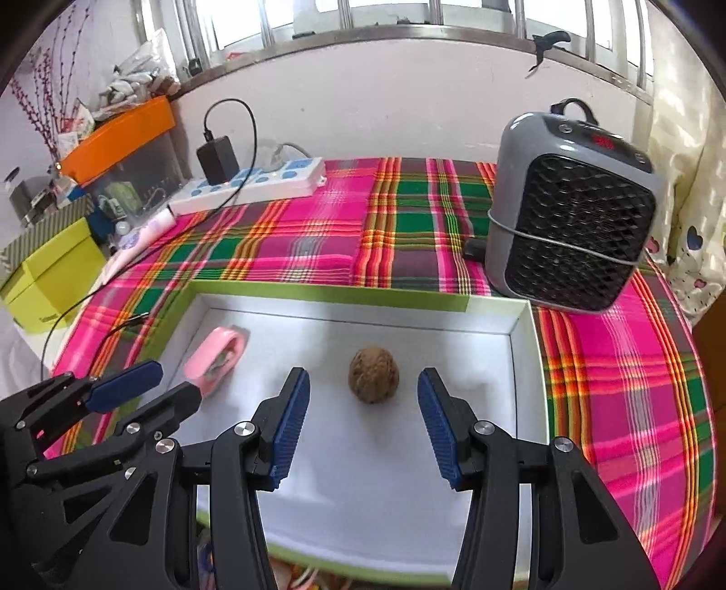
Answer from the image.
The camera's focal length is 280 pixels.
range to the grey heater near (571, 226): 12.0 cm.
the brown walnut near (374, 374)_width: 2.6 cm.
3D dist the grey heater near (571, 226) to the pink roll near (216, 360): 22.9 cm.
